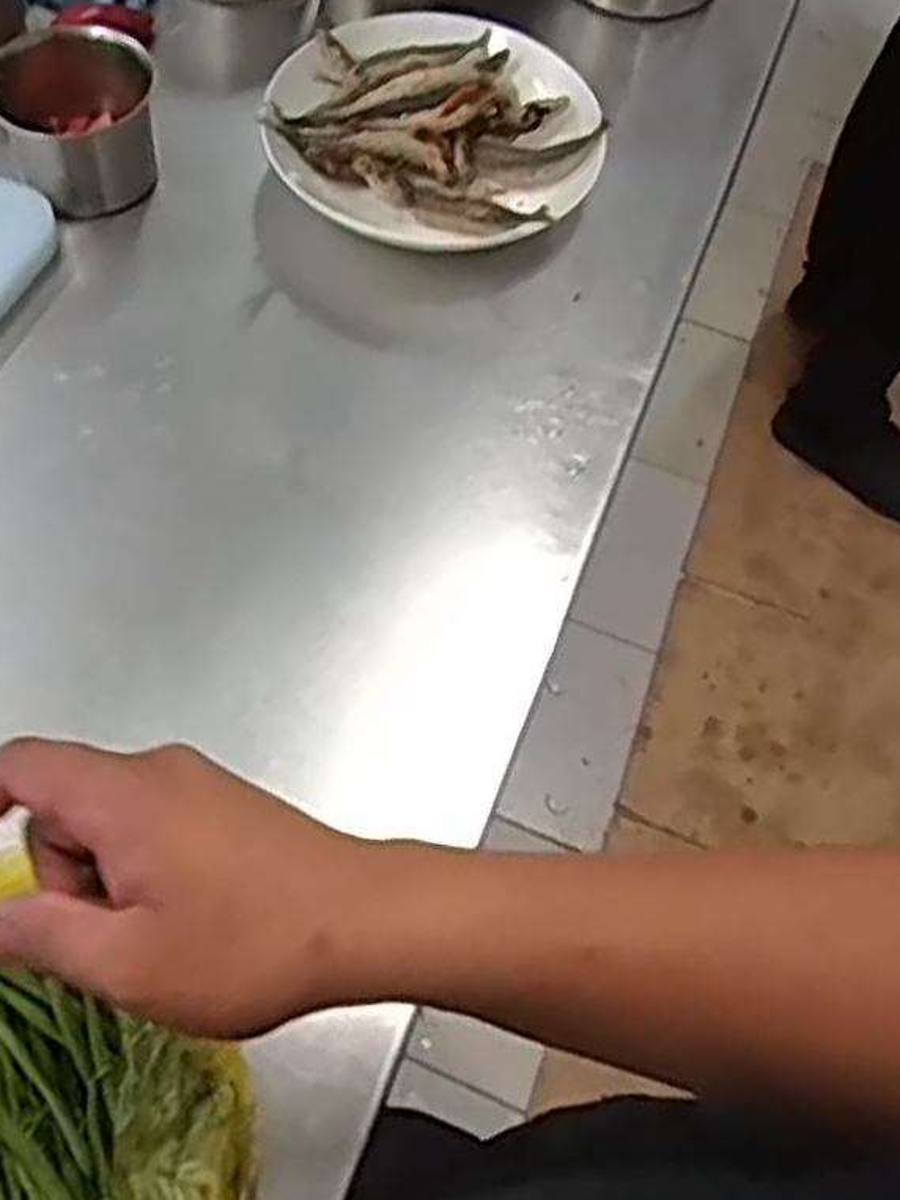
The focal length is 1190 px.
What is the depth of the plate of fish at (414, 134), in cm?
90.0
